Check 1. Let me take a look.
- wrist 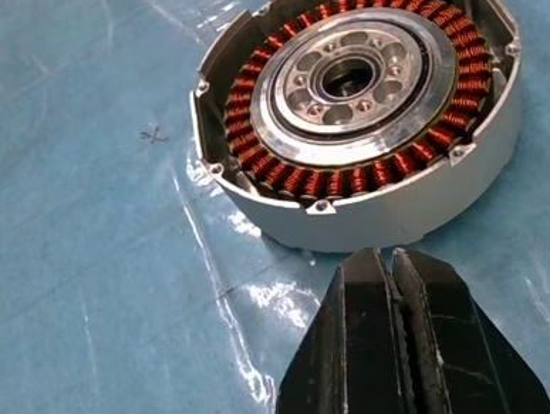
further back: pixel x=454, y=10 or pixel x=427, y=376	Pixel x=454, y=10
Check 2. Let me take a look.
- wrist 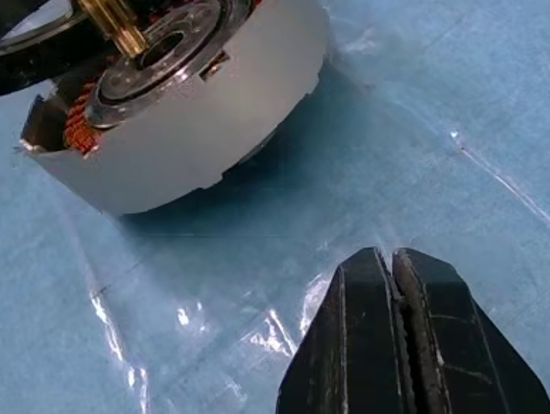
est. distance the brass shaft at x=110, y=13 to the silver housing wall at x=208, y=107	33 mm
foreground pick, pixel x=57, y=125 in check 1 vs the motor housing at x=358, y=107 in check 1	The motor housing at x=358, y=107 in check 1
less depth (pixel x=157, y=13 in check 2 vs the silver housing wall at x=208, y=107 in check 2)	The silver housing wall at x=208, y=107 in check 2
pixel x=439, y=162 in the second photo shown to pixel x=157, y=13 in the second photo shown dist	91 mm
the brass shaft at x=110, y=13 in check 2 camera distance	134 mm
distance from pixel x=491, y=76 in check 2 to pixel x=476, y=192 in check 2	40 mm
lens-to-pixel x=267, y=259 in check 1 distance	172 mm
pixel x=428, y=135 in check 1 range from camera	139 mm
